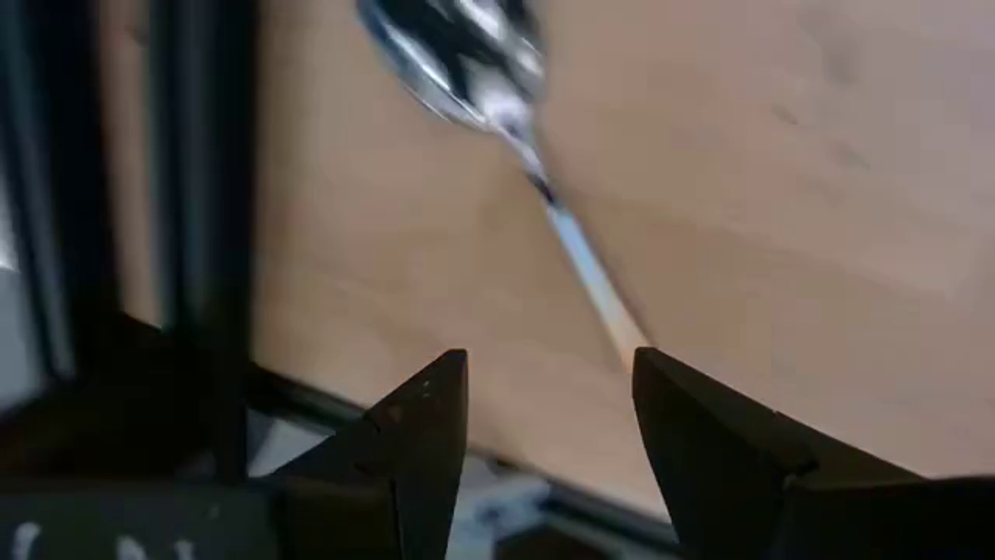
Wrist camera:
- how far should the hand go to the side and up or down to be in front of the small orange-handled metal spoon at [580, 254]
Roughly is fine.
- Right 1 cm / up 2 cm.
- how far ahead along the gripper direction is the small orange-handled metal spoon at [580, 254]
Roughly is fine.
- 3 cm.
